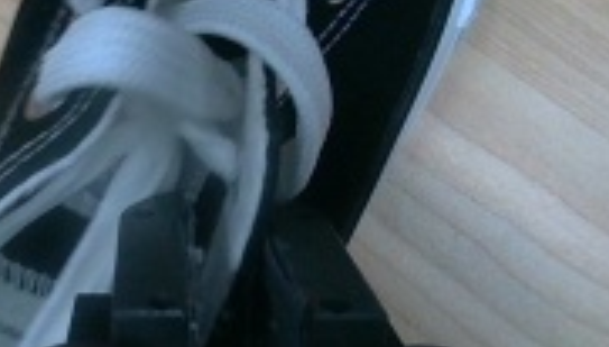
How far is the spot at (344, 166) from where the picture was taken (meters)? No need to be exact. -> It's about 0.15 m away.
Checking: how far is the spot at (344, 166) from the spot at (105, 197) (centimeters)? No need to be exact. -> Approximately 5 cm.
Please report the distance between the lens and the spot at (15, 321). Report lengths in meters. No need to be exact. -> Approximately 0.12 m.
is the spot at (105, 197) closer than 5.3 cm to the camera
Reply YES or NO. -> NO
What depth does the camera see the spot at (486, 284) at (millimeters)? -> Approximately 180 mm.
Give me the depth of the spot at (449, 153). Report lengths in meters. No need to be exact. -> I'd say 0.18 m.
